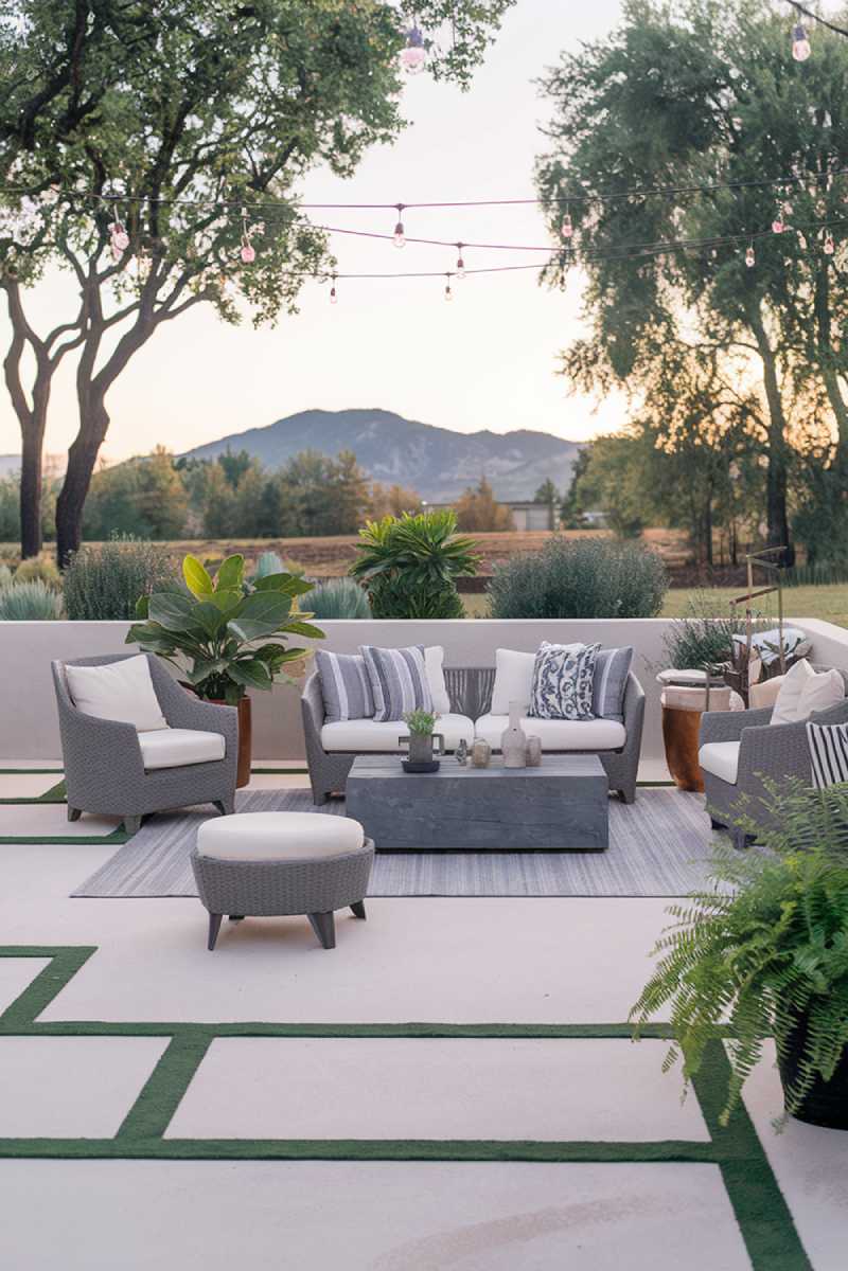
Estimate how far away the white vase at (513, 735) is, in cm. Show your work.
Edges: (514, 701), (514, 768)
Actual span ≈ 30.9 cm
Apparent span = 768 - 701 = 67 px
Focal length ≈ 1440 px
Depth = focal length * actual span / apparent span = 1440 * 30.9 / 67 = 664.1 cm
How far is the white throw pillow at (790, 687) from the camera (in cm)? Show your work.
Edges: (804, 658), (777, 724)
Actual span ≈ 32.6 cm
Apparent span = sqrt((804 - 777)^2 + (724 - 658)^2) = 71 px
Depth = focal length * actual span / apparent span = 1440 * 32.6 / 71 = 661.2 cm
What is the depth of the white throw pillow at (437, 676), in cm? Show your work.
Edges: (433, 646), (441, 715)
Actual span ≈ 38.9 cm
Apparent span = sqrt((441 - 433)^2 + (715 - 646)^2) = 69 px
Depth = focal length * actual span / apparent span = 1440 * 38.9 / 69 = 811.8 cm
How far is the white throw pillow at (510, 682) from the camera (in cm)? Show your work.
Edges: (511, 650), (505, 715)
Actual span ≈ 36.1 cm
Apparent span = sqrt((511 - 505)^2 + (715 - 650)^2) = 65 px
Depth = focal length * actual span / apparent span = 1440 * 36.1 / 65 = 799.8 cm
